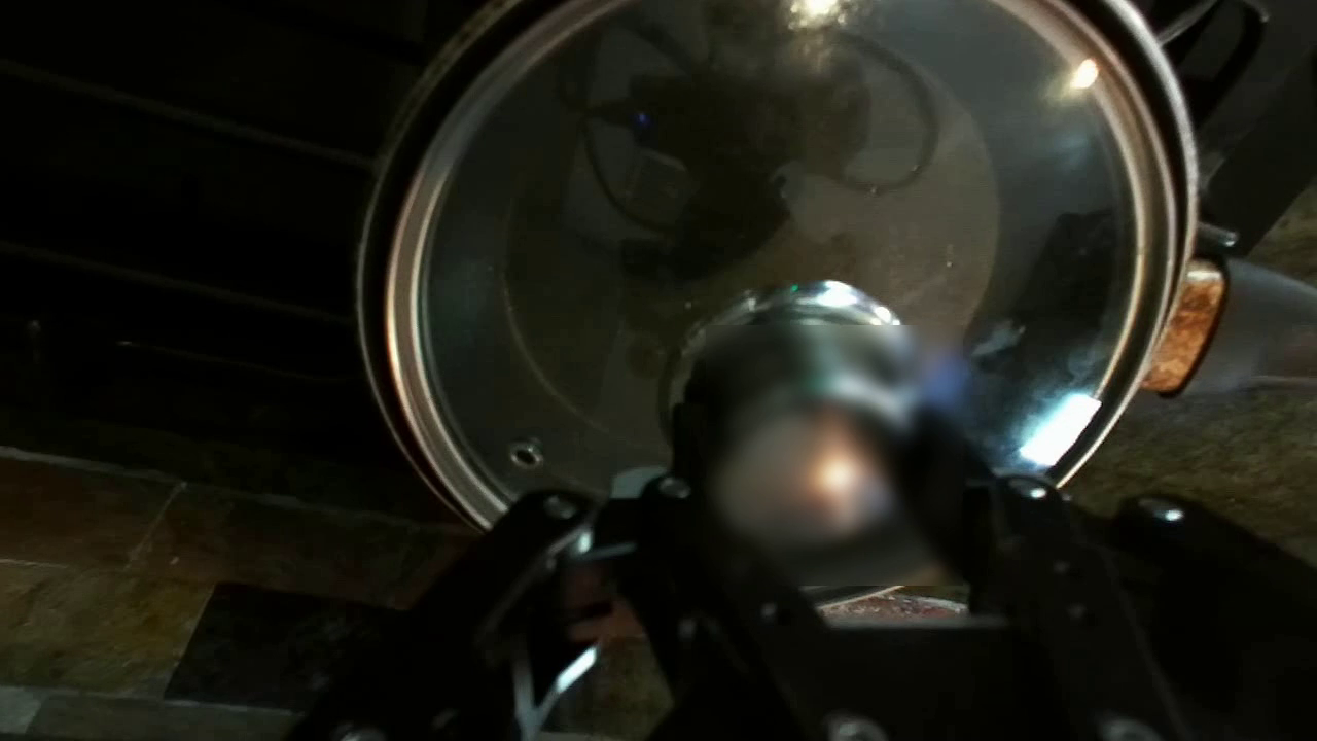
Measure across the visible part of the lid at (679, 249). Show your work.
Actual size ≈ 17.4 cm
Edges: (390, 272), (1173, 211)
Apparent size = √((1173 - 390)² + (272 - 211)²) = 785 px
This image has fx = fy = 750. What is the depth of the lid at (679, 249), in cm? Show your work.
Depth = focal length · actual size / apparent size = 750 · 17.4 / 785 = 16.6 cm
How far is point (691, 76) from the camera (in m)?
0.152
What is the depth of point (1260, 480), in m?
0.378
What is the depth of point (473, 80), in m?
0.145
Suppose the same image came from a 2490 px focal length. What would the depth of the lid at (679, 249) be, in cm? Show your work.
Depth = focal length · actual size / apparent size = 2490 · 17.4 / 785 = 55.2 cm
